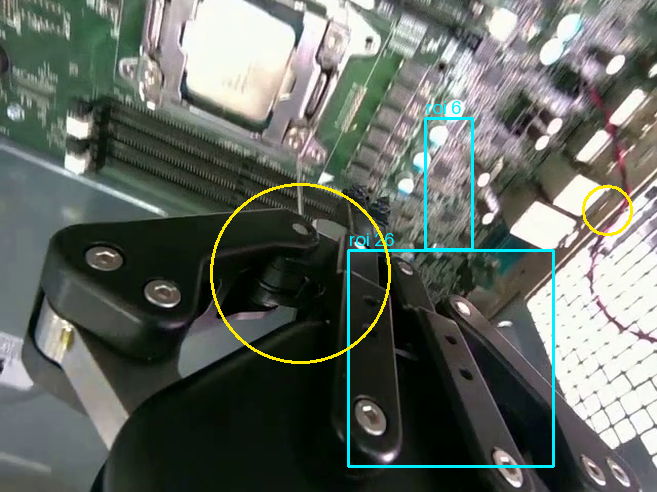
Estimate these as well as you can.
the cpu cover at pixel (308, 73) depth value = 172 mm
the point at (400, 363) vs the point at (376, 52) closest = The point at (400, 363)
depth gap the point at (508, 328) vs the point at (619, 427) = 68 mm
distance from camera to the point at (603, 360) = 142 mm
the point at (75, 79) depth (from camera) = 190 mm
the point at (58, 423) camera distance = 128 mm
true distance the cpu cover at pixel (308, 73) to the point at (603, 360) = 158 mm
